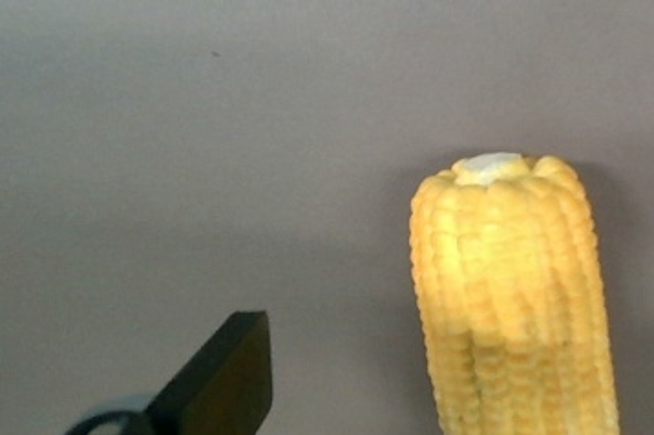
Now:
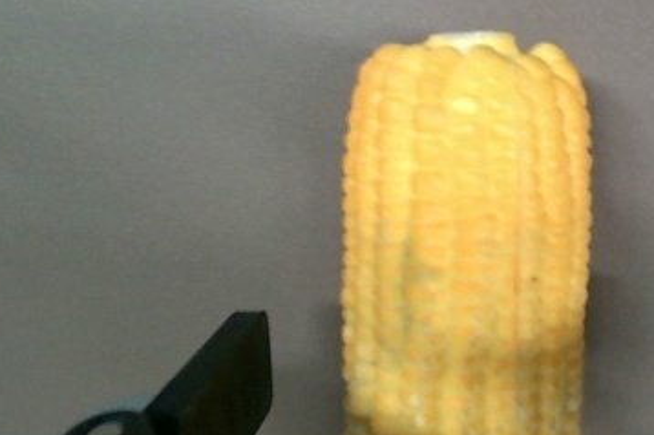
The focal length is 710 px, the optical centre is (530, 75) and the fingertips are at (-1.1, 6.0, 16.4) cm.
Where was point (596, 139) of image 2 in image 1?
[596, 219]
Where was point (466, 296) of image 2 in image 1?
[517, 364]
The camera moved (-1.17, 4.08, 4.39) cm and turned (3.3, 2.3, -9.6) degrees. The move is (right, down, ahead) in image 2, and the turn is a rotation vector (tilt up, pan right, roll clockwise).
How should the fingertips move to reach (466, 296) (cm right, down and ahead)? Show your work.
Same point in image 1: (517, 364)
Lens distortion: small
With the camera's turn undone = (517, 364) rotated by (-3.3, -2.3, 9.6) degrees = (435, 405)
Shift in y = 405 − 296 = 109 px
Pixels from centre = 405 − 75 = 330 px
Depth = (focal length × move down − pixels from centre × move ahead) ÷ shift = (710 × 4.08 − 330 × 4.39) ÷ 109 = (2896.8 − 1448.7) ÷ 109 = 1448.1 ÷ 109 = 13.3 cm
Right of the camera = (x − centre x) × depth ÷ focal length = (466 − 530) × 13.3 ÷ 710 = -1.2 cm
Down from the camera = (y − centre y) × depth ÷ focal length = (296 − 75) × 13.3 ÷ 710 = 4.1 cm
Offset = (right, down, depth) − fingertips = (-1.2, 4.1, 13.3) − (-1.1, 6.0, 16.4) = (-0.1, -1.9, -3.1) cm
Between the fingers? no
